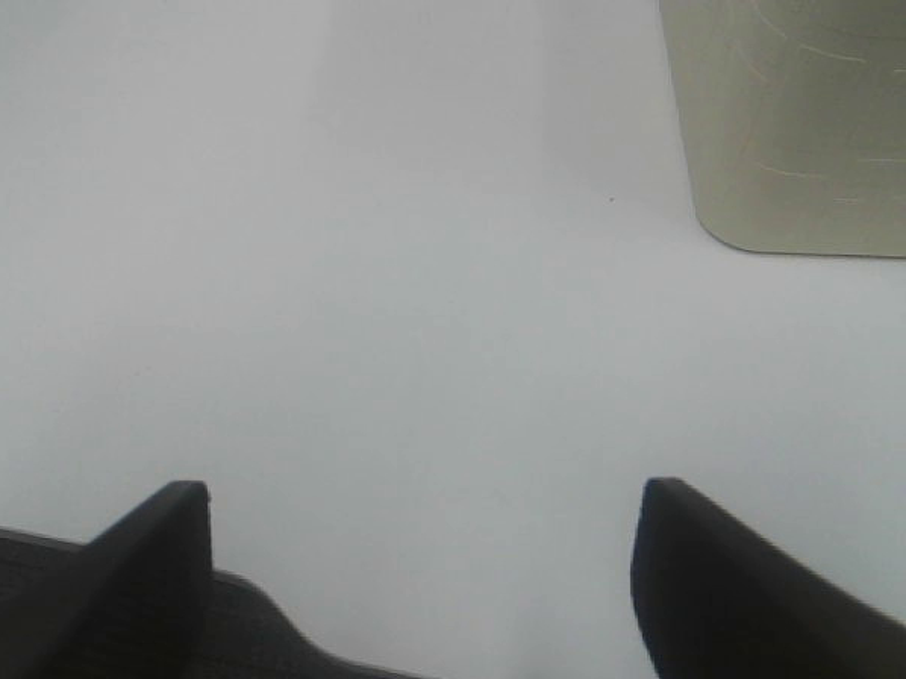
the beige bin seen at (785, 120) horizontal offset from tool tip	right by 16.9 cm
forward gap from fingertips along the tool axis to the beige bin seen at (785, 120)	25.1 cm
